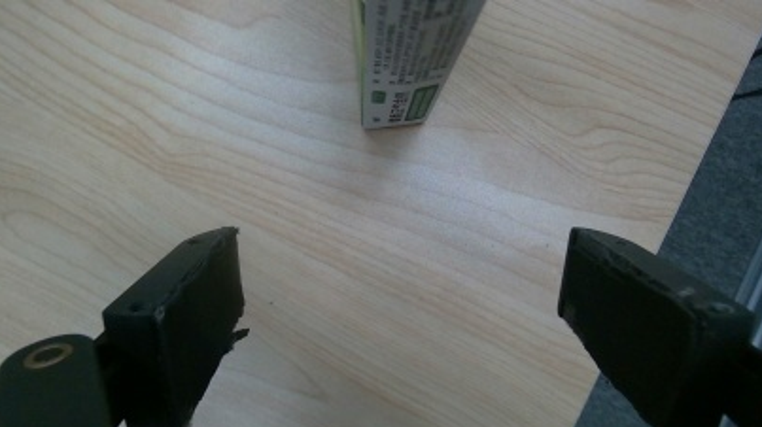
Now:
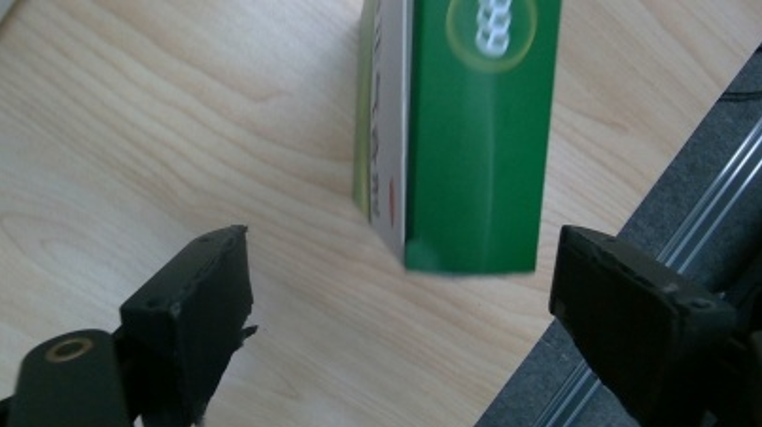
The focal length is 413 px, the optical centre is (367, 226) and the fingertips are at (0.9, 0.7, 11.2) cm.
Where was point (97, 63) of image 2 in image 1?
[65, 9]
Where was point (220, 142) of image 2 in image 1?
[201, 78]
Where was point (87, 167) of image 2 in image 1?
[55, 122]
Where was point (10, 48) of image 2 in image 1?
out of view
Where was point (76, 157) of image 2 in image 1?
[42, 113]
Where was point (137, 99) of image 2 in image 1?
[108, 41]
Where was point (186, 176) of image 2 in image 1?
[164, 121]
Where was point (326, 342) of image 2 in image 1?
[354, 316]
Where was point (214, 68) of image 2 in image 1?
[191, 1]
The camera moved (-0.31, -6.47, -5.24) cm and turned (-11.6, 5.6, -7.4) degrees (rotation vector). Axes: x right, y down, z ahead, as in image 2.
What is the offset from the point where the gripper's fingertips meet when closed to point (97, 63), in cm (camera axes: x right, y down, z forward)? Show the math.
Same point in image 1: (65, 9)
Lens distortion: small
Corrected for the turn = (65, 9) rotated by (11.6, -5.6, 7.4) degrees = (-15, -192)
Parallax in y = -192 − 63 = -255 px
Pixels from centre = -192 − 226 = -418 px
Depth = (focal length × move down − pixels from centre × move ahead) / parallax = (413 × (-6.47) − (-418) × (-5.24)) / (-255) = (-2672.11 − 2190.32) / (-255) = -4862.43 / (-255) = 19.1 cm
Right of the camera ≈ -12.7 cm
Down from the camera ≈ -7.6 cm
From the fingertips = (right, down, depth) − fingertips = (-12.7, -7.6, 19.1) − (0.9, 0.7, 11.2) = (-13.6, -8.3, 7.9) cm
Is that point where the fingertips would close? no
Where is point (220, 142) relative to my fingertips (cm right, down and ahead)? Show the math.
Same point in image 1: (201, 78)
Lens distortion: small
Corrected for the turn = (201, 78) rotated by (11.6, -5.6, 7.4) degrees = (160, -63)
Parallax in y = -63 − 142 = -205 px
Pixels from centre = -63 − 226 = -289 px
Depth = (focal length × move down − pixels from centre × move ahead) / parallax = (413 × (-6.47) − (-289) × (-5.24)) / (-205) = (-2672.11 − 1514.36) / (-205) = -4186.47 / (-205) = 20.4 cm
Right of the camera = (x − centre x) × depth / focal length = (220 − 367) × 20.4 / 413 = -7.3 cm
Down from the camera = (y − centre y) × depth / focal length = (142 − 226) × 20.4 / 413 = -4.1 cm
From the fingertips = (right, down, depth) − fingertips = (-7.3, -4.1, 20.4) − (0.9, 0.7, 11.2) = (-8.2, -4.8, 9.2) cm
Is that point where the fingertips would close? no
